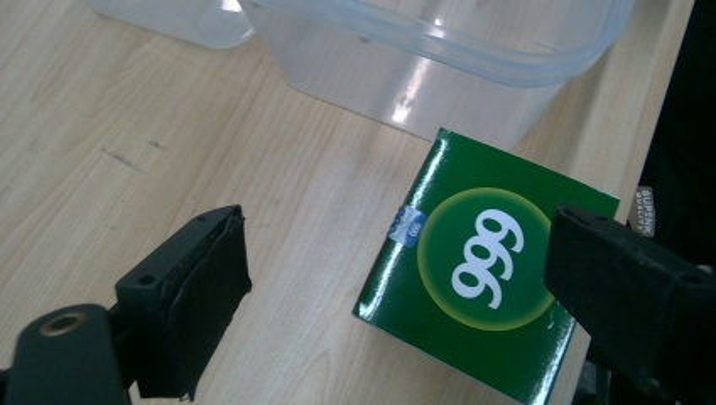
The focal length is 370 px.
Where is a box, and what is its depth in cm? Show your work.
Pixel: (456, 296)
Opposite edges: (447, 361), (531, 162)
Apparent span = √((531 - 447)² + (361 - 162)²) = 216 px
True span ≈ 8.5 cm
Depth = focal length × true span / apparent span = 370 × 8.5 / 216 = 14.6 cm
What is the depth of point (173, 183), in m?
0.250
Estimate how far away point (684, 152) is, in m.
0.288
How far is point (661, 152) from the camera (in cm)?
29.0
